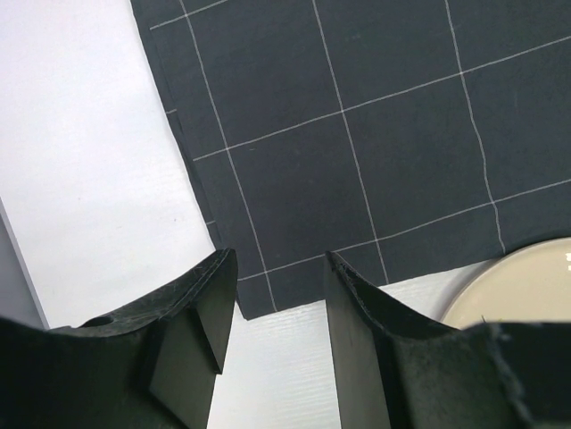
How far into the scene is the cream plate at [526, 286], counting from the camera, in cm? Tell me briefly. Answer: Relative to the camera, the cream plate at [526, 286] sits at a depth of 25.3cm.
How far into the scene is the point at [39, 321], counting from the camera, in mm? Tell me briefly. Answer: The distance from the camera to the point at [39, 321] is 336mm.
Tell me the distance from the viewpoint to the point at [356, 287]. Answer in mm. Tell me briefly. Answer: In camera coordinates, the point at [356, 287] has a depth of 98mm.
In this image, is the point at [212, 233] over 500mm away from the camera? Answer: no
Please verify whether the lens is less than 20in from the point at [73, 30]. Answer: yes
